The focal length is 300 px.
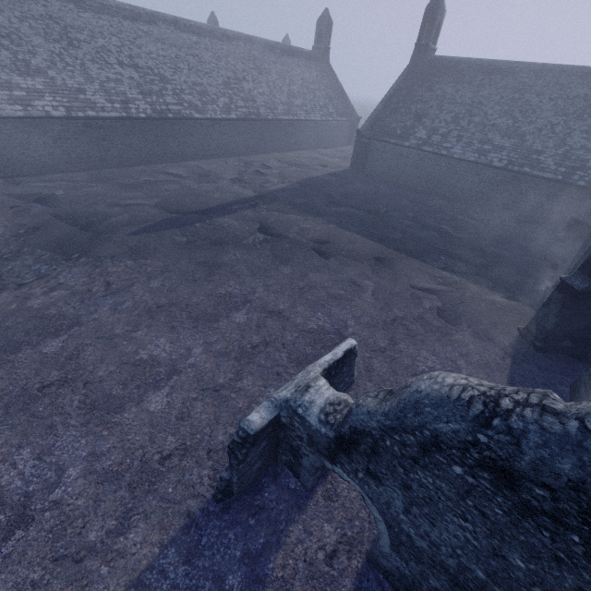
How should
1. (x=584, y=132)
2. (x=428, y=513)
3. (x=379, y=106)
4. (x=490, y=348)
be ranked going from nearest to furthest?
(x=428, y=513)
(x=490, y=348)
(x=584, y=132)
(x=379, y=106)

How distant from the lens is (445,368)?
8.30 meters

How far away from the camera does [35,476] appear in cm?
512

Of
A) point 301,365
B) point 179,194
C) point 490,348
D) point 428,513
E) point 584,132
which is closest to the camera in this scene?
point 428,513

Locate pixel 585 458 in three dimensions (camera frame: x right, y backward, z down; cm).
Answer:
(212, -215, 119)

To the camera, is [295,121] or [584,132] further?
[295,121]

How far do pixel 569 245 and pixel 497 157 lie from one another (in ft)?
33.1

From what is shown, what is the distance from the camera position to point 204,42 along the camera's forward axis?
25.5 metres

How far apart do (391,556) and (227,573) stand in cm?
242

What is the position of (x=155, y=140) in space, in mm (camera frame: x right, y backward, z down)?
(-9987, -21094, -11041)

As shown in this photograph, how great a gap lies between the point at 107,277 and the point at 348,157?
29.0 meters

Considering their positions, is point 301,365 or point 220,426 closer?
point 220,426

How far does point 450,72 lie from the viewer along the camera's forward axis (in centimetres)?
2433

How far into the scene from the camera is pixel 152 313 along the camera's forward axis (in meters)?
8.74

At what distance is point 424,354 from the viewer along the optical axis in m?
8.68

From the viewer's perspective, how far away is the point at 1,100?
15.1m

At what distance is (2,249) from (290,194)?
14.3 meters

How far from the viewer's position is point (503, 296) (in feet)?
39.0

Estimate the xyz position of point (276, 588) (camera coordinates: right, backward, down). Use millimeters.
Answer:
(-278, -4336, 4302)

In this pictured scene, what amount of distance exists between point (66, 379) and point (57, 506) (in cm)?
276

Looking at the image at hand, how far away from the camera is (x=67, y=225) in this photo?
40.9 feet

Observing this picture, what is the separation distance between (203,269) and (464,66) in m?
27.8

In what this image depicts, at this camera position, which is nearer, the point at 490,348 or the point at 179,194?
the point at 490,348
